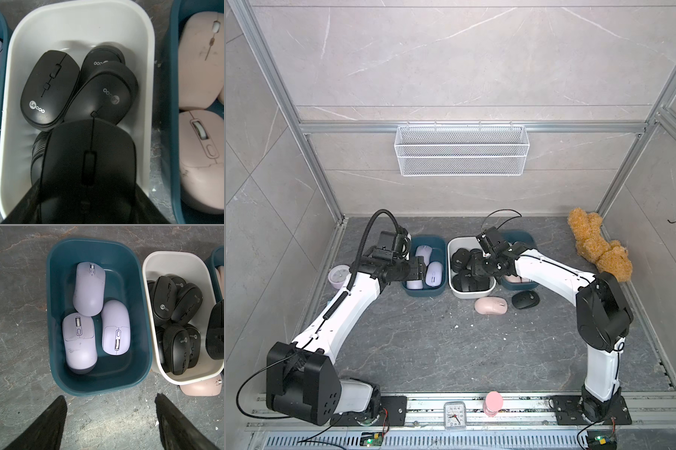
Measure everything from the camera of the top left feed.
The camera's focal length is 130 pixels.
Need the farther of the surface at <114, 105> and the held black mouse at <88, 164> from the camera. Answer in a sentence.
Between the surface at <114, 105> and the held black mouse at <88, 164>, the greater distance from the camera belongs to the surface at <114, 105>.
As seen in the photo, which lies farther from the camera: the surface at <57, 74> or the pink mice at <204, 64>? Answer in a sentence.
Between the surface at <57, 74> and the pink mice at <204, 64>, the object deeper in the scene is the pink mice at <204, 64>.
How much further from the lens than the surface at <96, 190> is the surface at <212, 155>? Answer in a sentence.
Relative to the camera, the surface at <212, 155> is deeper than the surface at <96, 190> by 79 millimetres.
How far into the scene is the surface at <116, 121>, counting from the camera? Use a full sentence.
The distance between the camera and the surface at <116, 121> comes out to 142 millimetres.
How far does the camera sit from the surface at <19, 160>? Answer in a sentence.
The estimated depth of the surface at <19, 160> from the camera is 147 millimetres.
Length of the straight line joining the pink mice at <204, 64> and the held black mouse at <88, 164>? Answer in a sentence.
Taking depth into account, the pink mice at <204, 64> and the held black mouse at <88, 164> are 161 millimetres apart.
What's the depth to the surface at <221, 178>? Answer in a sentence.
From the viewpoint of this photo, the surface at <221, 178> is 143 millimetres away.
